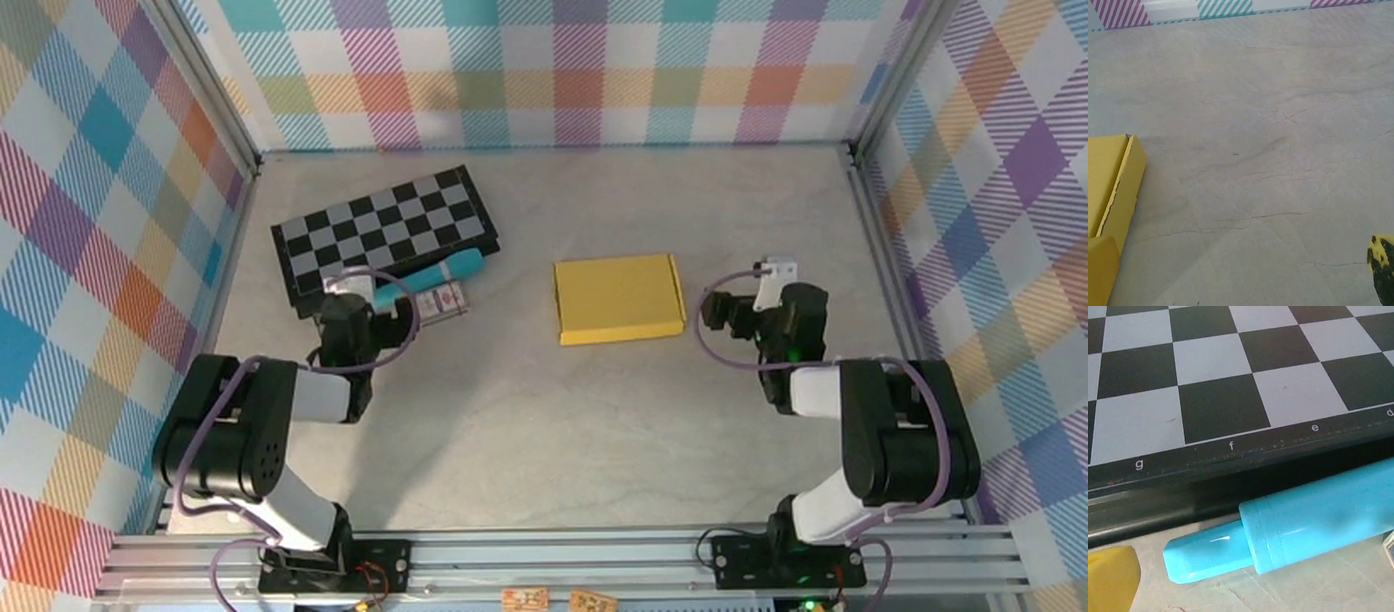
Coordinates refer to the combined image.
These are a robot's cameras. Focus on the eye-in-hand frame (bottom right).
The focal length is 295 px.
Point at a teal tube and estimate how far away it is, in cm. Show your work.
Location: (1362, 503)
Endpoints: (1341, 473), (1363, 539)
Span in the image = sqrt((1363 - 1341)^2 + (539 - 473)^2) = 70 px
Physical span: about 3.1 cm
Depth = focal length * physical span / span in the image = 295 * 3.1 / 70 = 13.1 cm
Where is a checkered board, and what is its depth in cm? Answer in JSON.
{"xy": [1273, 346], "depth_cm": 17.6}
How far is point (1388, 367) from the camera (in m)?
0.168
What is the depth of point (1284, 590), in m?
0.134
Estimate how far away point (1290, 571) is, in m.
0.140
